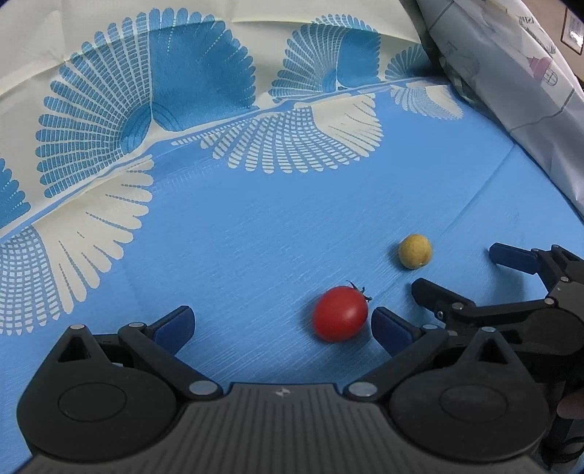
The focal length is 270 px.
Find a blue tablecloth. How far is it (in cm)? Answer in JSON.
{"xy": [256, 237], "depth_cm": 19.5}
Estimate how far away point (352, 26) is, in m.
0.32
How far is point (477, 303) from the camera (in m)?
0.17
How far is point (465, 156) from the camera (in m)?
0.30
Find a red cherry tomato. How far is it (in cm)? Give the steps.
Position in the image: (340, 314)
Edge pixels: (315, 303), (366, 322)
Size in the image = sqrt((366 - 315)**2 + (322 - 303)**2) = 54 px
Actual size ~ 3.1 cm
Depth = focal length * actual size / size in the image = 270 * 3.1 / 54 = 15.5 cm
